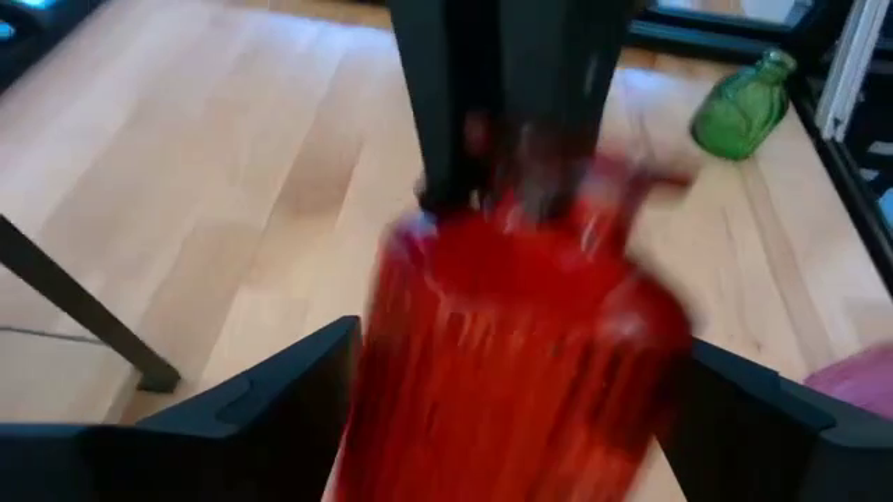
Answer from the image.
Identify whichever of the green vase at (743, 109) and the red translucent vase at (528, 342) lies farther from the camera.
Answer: The green vase.
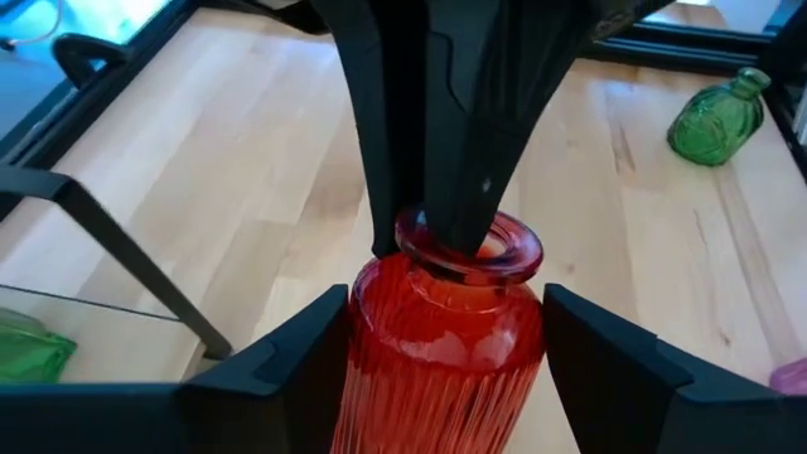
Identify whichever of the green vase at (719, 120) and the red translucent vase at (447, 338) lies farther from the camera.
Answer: The green vase.
